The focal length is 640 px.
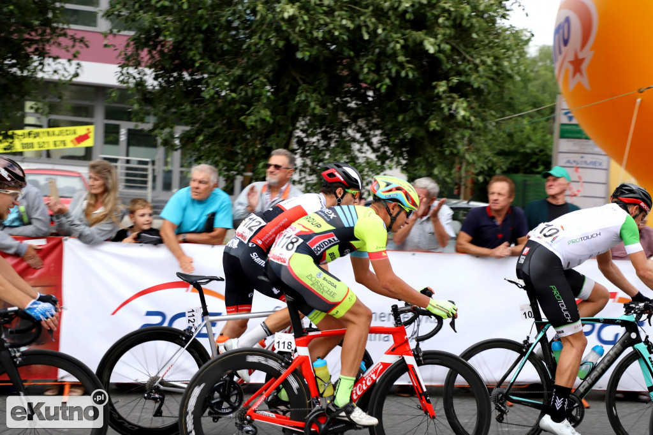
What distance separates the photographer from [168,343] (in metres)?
4.44

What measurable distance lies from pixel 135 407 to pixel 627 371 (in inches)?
137

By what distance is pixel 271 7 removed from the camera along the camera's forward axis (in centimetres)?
869

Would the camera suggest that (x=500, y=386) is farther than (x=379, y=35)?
No

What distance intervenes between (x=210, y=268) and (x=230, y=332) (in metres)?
1.03

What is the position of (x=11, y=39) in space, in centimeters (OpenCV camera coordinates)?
(-479, -270, 980)

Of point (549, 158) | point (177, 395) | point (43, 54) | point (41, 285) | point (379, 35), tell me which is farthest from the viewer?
point (549, 158)

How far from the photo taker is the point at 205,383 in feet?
12.3

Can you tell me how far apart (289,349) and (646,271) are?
2493mm

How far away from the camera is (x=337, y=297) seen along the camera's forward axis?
12.7ft

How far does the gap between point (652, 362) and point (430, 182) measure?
2.54 m

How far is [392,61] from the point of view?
8844 millimetres

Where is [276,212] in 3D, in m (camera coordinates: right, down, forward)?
(-0.36, -0.03, 4.59)

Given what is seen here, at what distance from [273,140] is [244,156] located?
0.63 m

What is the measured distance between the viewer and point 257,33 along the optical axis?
28.1 ft

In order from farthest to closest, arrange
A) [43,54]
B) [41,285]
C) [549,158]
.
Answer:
[549,158] → [43,54] → [41,285]

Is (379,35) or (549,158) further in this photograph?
(549,158)

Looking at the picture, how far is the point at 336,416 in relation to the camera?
12.8 feet

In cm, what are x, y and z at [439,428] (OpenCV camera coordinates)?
(74, 138, 422)

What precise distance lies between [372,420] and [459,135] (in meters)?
6.29

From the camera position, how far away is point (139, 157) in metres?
23.2

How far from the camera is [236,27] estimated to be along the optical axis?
29.7 ft

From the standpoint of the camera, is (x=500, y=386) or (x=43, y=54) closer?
(x=500, y=386)
